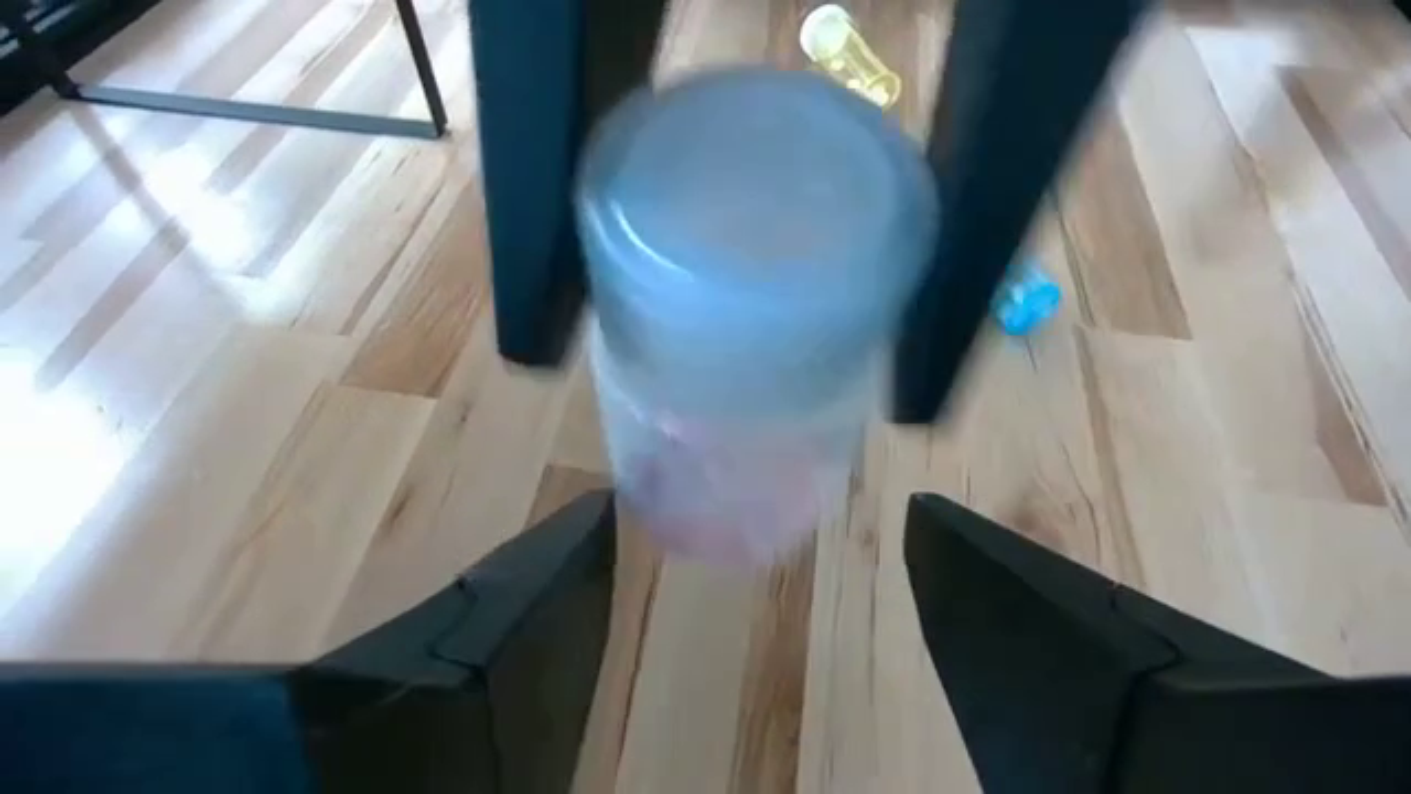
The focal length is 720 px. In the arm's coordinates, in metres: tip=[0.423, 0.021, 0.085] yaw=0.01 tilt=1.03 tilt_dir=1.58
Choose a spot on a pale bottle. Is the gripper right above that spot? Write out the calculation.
Pale bottle: pixel (757, 309)
Where the gripper would land: (775, 527)
Offset right in the picture ≈ -0.005 m
Offset up in the picture ≈ -0.003 m
Picture right, in the arm's axes = (cos(yaw), sin(yaw)) = (cos(0.01), sin(0.01)) = (1.000, 0.010)
Picture up, in the arm's axes = (-sin(yaw), cos(yaw)) = (-0.010, 1.000)
Move = offset right × picture right + offset up × picture up = -0.005 × (1.000, 0.010) + (-0.003) × (-0.010, 1.000) = (-0.005, -0.003) m
Goal = tip + move = (0.423, 0.021) + (-0.005, -0.003) = (0.418, 0.018) m
Length of the move = √((-0.005)² + (-0.003)²) = 0.006 m
Lined up (within 0.02 m)? 0.006 < 0.02, so yes
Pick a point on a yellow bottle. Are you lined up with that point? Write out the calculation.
Yellow bottle: pixel (849, 56)
Where the gripper would land: (775, 527)
Offset right in the picture ≈ 0.059 m
Offset up in the picture ≈ 0.308 m
Picture right, in the arm's axes = (cos(yaw), sin(yaw)) = (cos(0.01), sin(0.01)) = (1.000, 0.010)
Picture up, in the arm's axes = (-sin(yaw), cos(yaw)) = (-0.010, 1.000)
Move = offset right × picture right + offset up × picture up = 0.059 × (1.000, 0.010) + 0.308 × (-0.010, 1.000) = (0.056, 0.309) m
Goal = tip + move = (0.423, 0.021) + (0.056, 0.309) = (0.479, 0.330) m
Length of the move = √(0.056² + 0.309²) = 0.314 m
Lined up (within 0.02 m)? 0.314 ≥ 0.02, so no
